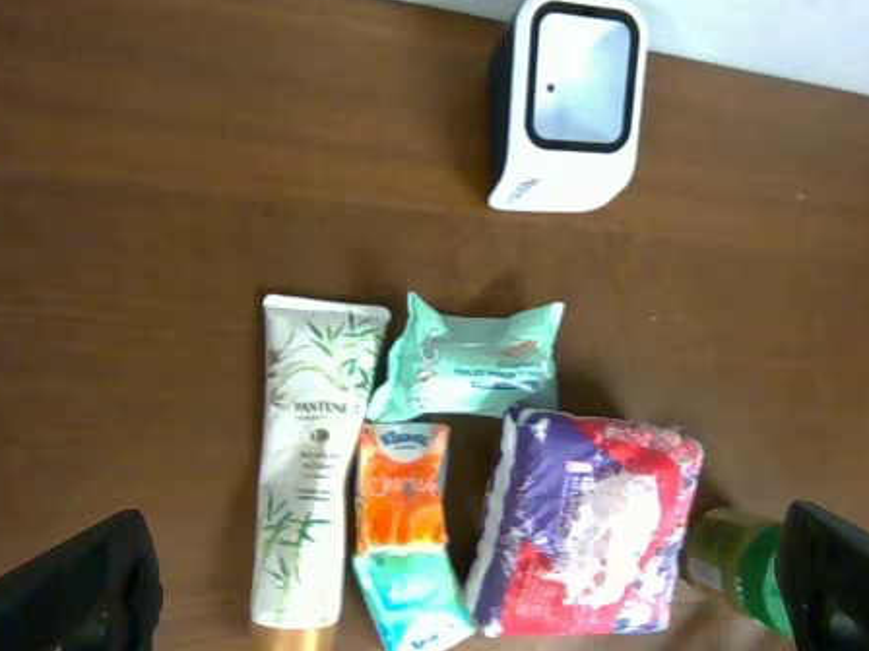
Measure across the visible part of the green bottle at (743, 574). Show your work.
Physical size ≈ 6.0 cm
Edges: (732, 607), (762, 518)
Apparent size = sqrt((762 - 732)^2 + (607 - 518)^2) = 94 px
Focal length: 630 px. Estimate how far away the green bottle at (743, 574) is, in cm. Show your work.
Depth = focal length * physical size / apparent size = 630 * 6.0 / 94 = 40.2 cm
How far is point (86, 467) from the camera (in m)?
0.36
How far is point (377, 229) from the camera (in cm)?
42.1
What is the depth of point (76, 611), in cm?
7.7
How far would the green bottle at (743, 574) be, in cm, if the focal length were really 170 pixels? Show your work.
Depth = focal length * physical size / apparent size = 170 * 6.0 / 94 = 10.9 cm
